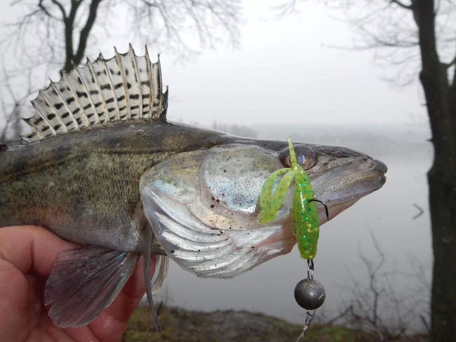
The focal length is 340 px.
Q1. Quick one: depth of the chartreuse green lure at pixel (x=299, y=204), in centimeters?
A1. 16.0 cm.

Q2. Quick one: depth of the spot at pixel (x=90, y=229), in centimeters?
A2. 21.7 cm.

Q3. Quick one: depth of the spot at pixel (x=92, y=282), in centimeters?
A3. 20.6 cm.

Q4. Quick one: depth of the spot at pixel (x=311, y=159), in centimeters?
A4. 17.3 cm.

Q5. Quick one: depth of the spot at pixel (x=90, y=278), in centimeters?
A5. 20.7 cm.

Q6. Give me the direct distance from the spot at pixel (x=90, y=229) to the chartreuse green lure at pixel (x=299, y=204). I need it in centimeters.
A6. 13.5 cm.

